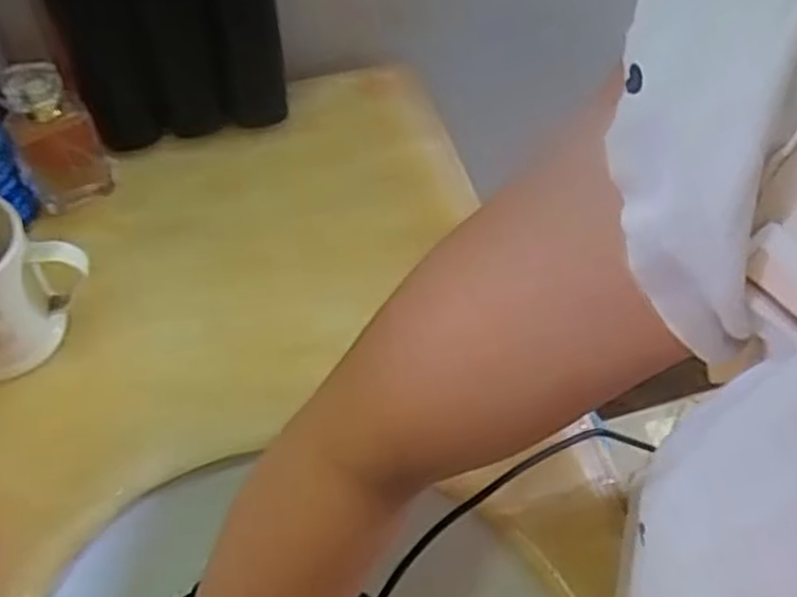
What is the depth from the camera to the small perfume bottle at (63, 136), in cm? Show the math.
Edges: (23, 64), (82, 201)
Real size across the line of sight ≈ 10.6 cm
Apparent size = √((82 - 23)² + (201 - 64)²) = 149 px
Focal length ≈ 790 px
Distance from the camera = focal length · real size / apparent size = 790 · 10.6 / 149 = 56.2 cm
